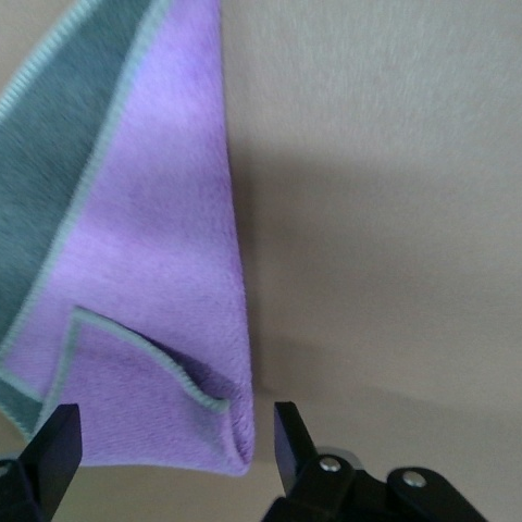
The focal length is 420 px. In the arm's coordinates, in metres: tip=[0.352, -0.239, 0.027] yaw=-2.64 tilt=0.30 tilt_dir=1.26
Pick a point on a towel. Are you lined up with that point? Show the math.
Towel: pixel (66, 263)
Where the gripper would land: (201, 361)
Offset right in the image ≈ -0.065 m
Offset up in the image ≈ 0.046 m
Image right, in the arm's axes = (cos(yaw), sin(yaw)) = (cos(-2.64), sin(-2.64)) = (-0.877, -0.481)
Image up, in the arm's axes = (-sin(yaw), cos(yaw)) = (0.481, -0.877)
Move = offset right × image right + offset up × image up = -0.065 × (-0.877, -0.481) + 0.046 × (0.481, -0.877) = (0.079, -0.009) m
Target = tip + move = (0.352, -0.239) + (0.079, -0.009) = (0.431, -0.248) m
Length of the move = √(0.079² + (-0.009)²) = 0.080 m
Lined up (within 0.02 m)? 0.080 ≥ 0.02, so no
